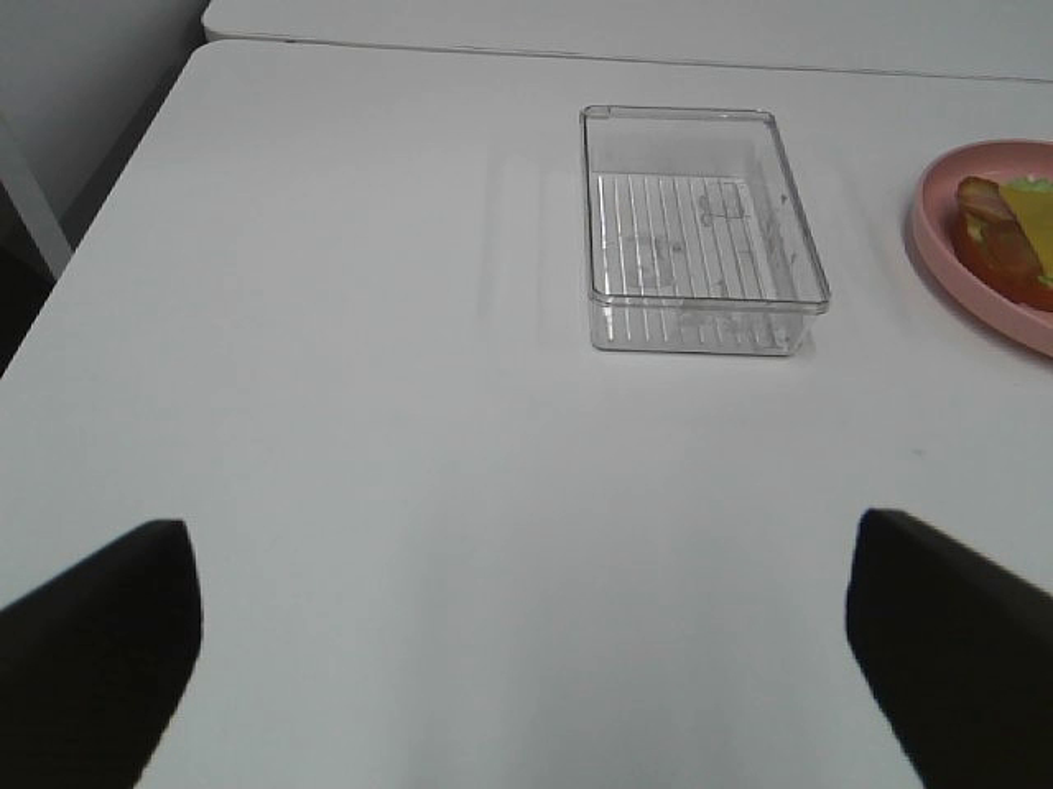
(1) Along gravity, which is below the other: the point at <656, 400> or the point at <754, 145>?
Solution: point at <656, 400>
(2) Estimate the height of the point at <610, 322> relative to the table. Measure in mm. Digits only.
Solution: 17
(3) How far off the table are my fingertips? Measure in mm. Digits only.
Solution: 240
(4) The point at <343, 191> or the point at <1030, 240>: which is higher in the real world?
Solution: point at <1030, 240>
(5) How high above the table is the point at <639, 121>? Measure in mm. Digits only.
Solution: 35
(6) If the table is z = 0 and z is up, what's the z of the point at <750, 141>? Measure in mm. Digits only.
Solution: 29
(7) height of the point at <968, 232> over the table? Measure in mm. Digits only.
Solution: 24
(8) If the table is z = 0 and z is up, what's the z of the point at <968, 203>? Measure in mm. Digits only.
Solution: 36
